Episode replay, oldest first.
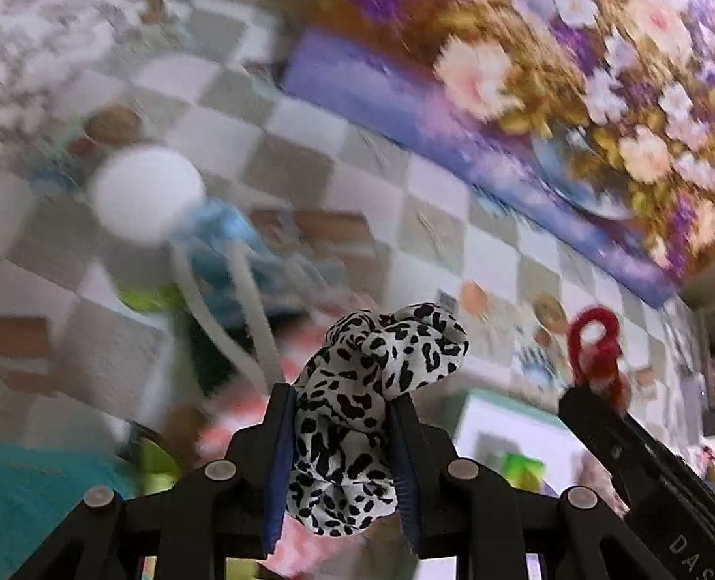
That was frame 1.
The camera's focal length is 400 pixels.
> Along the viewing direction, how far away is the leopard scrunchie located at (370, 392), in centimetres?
11.8 cm
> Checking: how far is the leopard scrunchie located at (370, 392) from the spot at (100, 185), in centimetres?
13.8 cm
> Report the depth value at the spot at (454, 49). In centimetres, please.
28.9 cm
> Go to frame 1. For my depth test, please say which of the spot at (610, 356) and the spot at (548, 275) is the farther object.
the spot at (548, 275)
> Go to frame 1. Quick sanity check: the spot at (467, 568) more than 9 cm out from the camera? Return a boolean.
false
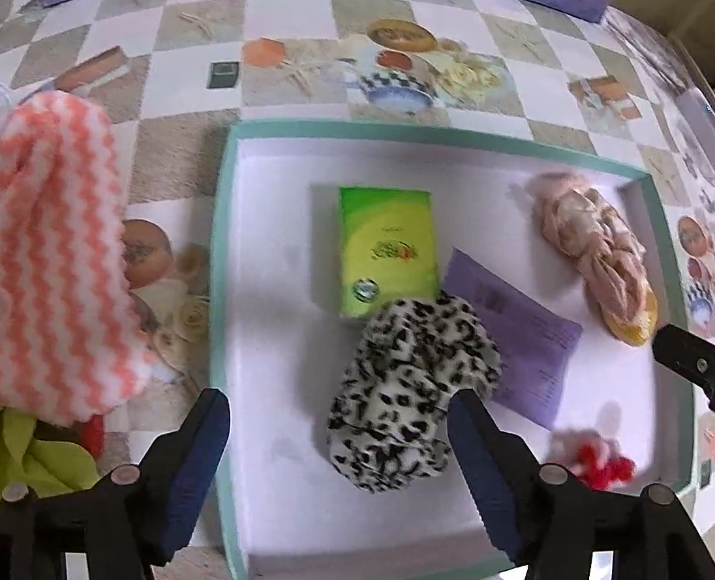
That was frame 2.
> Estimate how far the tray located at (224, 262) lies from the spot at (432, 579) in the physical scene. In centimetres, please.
18.1 cm
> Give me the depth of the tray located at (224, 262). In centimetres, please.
17.2 cm
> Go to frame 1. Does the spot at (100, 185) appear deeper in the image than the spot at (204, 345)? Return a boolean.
false
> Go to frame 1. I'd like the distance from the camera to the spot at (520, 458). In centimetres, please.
26.9 cm
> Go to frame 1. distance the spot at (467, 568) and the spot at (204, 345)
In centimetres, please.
21.3 cm
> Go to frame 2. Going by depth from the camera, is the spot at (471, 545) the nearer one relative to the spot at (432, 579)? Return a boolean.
false
